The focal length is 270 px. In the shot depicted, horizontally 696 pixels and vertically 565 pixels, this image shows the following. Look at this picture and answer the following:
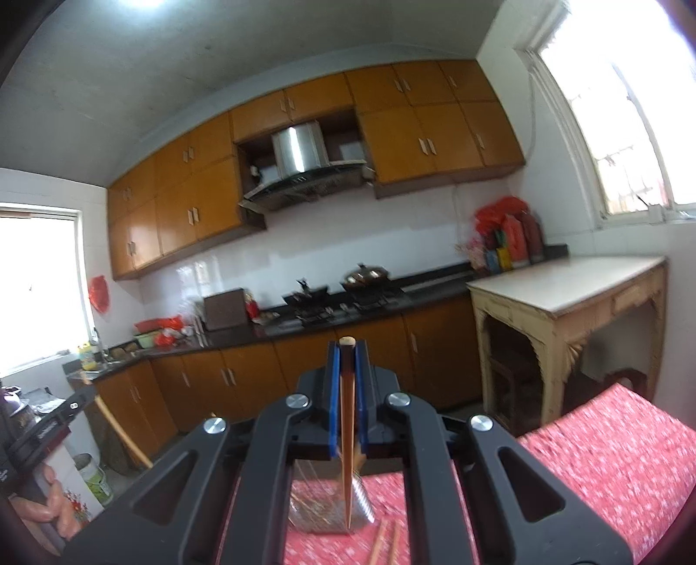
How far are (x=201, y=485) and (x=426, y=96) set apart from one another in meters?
1.98

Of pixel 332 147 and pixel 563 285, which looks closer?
pixel 563 285

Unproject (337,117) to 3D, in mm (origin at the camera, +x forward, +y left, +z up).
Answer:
(1596, 66, 1147)

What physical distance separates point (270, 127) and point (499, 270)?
1820mm

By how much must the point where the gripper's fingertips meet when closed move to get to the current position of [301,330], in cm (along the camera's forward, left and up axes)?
(127.7, 24.5, -21.3)

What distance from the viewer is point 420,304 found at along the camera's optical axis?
1.34 metres

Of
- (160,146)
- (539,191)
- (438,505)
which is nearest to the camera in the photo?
(438,505)

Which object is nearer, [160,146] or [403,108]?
[403,108]

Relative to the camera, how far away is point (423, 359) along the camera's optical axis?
1.36m

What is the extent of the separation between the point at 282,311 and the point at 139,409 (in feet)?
4.38

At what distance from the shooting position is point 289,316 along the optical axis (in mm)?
1814

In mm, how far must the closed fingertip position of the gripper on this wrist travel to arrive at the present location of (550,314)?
678

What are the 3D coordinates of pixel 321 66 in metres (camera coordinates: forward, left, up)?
(1.462, 0.186, 1.582)

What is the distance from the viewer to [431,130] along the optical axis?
4.716ft

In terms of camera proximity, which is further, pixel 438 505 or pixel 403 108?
pixel 403 108

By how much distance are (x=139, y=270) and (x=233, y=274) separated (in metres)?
0.89

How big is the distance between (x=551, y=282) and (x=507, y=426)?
0.73 metres

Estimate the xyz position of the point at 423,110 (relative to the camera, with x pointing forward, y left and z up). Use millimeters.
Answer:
(1428, -496, 1133)

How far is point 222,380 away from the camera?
4.858ft

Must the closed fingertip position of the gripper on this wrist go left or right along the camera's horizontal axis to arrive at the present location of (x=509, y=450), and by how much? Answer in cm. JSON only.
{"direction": "right", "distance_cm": 4.3}

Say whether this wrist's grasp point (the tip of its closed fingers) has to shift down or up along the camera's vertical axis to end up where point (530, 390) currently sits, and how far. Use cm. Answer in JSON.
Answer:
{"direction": "down", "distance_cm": 43.8}

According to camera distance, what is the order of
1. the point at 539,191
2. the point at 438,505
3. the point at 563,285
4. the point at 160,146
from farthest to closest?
the point at 160,146, the point at 539,191, the point at 563,285, the point at 438,505

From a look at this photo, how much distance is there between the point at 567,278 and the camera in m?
0.77

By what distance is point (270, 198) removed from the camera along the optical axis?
1.59 meters

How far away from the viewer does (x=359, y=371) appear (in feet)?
0.31

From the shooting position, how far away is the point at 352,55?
4.705 feet

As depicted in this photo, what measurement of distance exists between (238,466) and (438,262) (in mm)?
1926
